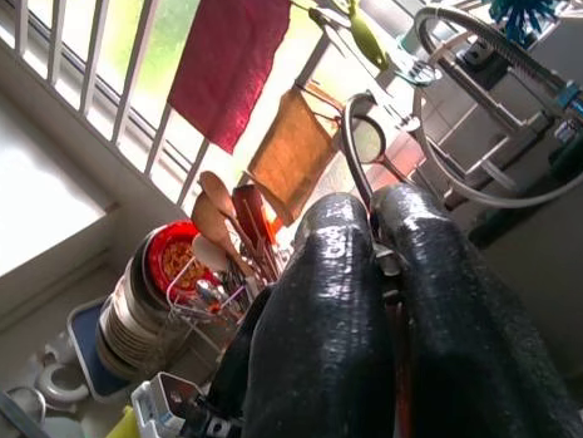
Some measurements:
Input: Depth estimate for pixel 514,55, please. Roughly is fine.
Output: roughly 369 millimetres
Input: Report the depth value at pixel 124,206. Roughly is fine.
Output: roughly 1130 millimetres
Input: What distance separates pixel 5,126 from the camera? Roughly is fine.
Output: roughly 1133 millimetres
